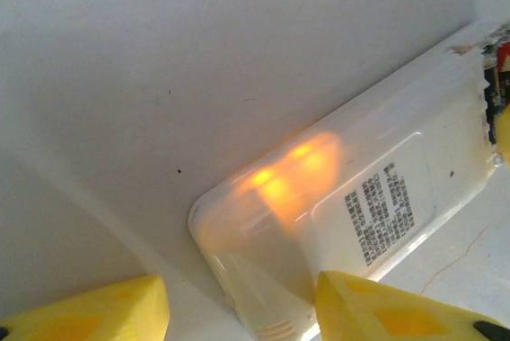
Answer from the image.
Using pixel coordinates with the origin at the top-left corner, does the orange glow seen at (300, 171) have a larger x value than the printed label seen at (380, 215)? no
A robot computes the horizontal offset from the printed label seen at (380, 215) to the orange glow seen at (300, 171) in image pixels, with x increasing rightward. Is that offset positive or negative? negative
